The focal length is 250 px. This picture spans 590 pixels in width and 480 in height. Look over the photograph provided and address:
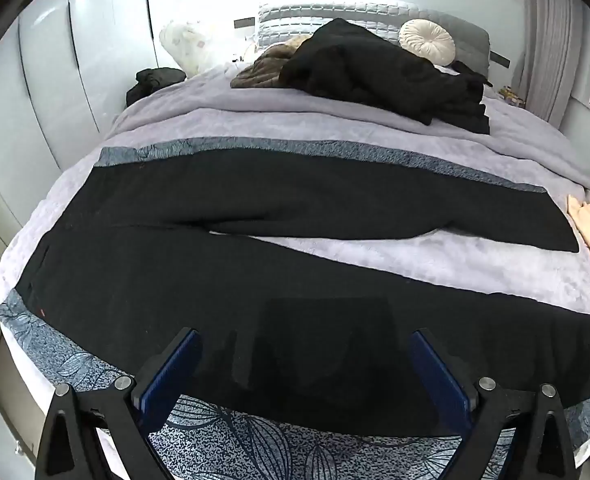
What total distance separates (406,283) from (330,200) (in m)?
0.113

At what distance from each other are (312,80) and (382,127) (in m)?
0.159

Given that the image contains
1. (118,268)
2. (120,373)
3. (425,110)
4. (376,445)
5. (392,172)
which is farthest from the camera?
(425,110)

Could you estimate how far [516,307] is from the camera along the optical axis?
151mm

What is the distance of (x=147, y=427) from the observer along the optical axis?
5.3 centimetres

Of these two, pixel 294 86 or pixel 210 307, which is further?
pixel 294 86

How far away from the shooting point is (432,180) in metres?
0.286

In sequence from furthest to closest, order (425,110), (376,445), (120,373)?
1. (425,110)
2. (120,373)
3. (376,445)

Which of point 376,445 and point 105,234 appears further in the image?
point 105,234

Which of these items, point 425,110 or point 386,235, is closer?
point 386,235

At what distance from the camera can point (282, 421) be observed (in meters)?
0.118

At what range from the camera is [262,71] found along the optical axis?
0.490 meters

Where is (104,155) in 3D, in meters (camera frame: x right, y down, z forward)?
(-0.359, -0.165, 0.353)

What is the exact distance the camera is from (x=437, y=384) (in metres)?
0.074

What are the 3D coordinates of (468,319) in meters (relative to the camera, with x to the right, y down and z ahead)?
(0.135, 0.060, 0.154)

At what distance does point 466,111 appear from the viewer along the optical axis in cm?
39.1

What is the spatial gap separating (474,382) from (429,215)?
19.3 centimetres

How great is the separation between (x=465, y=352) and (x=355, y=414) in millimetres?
93

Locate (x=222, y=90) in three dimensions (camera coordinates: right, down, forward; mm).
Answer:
(-182, -371, 523)

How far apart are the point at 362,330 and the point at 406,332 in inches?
1.26

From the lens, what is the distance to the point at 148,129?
45.0cm

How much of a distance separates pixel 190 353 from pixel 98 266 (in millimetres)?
191

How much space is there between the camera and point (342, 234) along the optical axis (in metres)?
0.222
